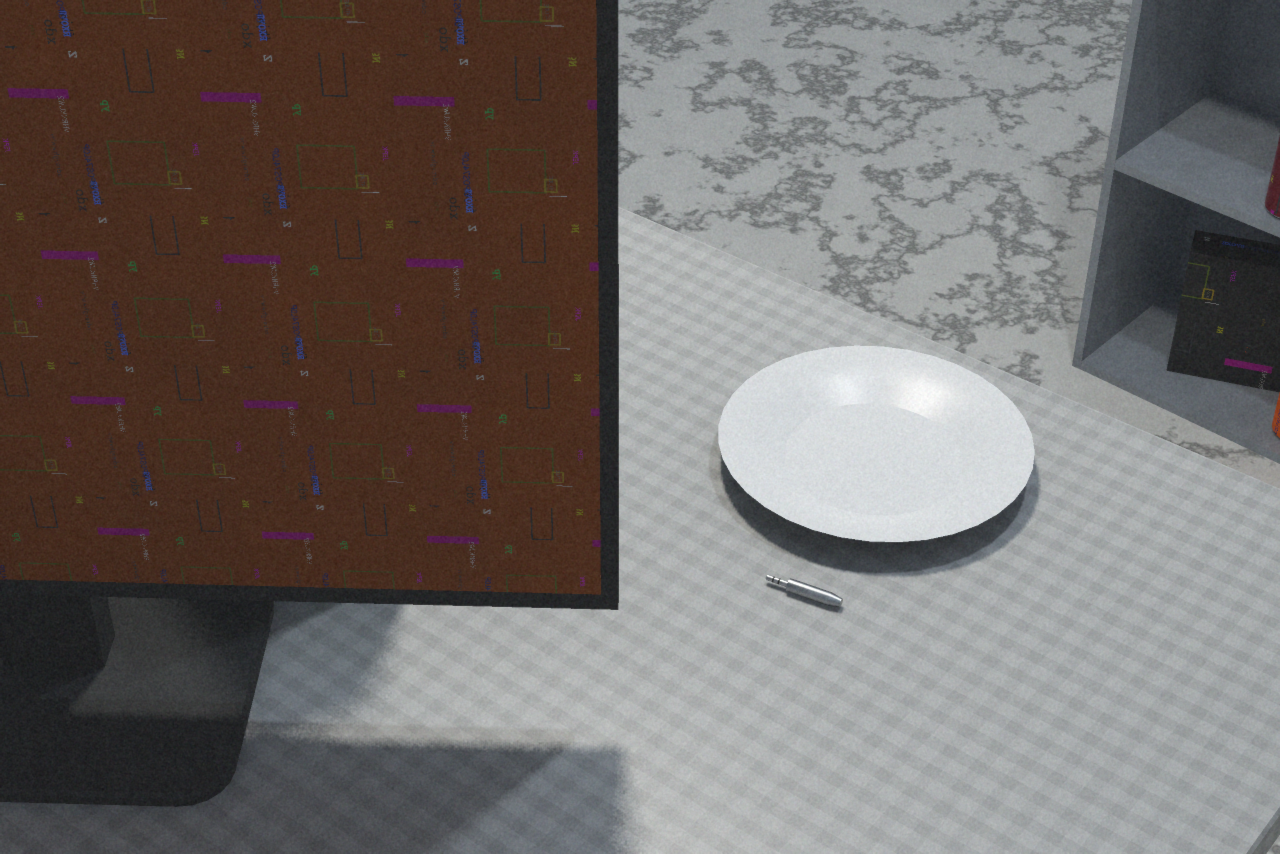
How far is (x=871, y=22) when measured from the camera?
3598 millimetres

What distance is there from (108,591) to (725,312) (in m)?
0.500

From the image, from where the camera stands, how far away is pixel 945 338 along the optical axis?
2.867 meters

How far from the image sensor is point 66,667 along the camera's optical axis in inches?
44.78

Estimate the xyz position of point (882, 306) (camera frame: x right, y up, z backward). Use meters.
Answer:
(0.339, 0.168, -2.926)

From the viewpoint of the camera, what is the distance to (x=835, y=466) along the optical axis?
128.7cm

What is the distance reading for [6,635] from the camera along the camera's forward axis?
1.125 meters

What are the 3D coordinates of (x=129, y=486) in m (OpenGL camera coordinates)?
(-0.255, -0.030, -1.044)

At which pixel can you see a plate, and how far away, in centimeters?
(876, 443), 130.5 centimeters

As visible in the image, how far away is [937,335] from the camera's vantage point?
287.2 cm

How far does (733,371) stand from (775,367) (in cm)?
3.8

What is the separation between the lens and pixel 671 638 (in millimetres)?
1172

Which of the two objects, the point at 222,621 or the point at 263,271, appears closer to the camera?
the point at 263,271

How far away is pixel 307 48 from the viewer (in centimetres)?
89.0

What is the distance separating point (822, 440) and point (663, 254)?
0.236 m

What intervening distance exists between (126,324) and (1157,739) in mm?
574

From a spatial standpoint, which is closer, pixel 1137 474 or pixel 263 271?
pixel 263 271
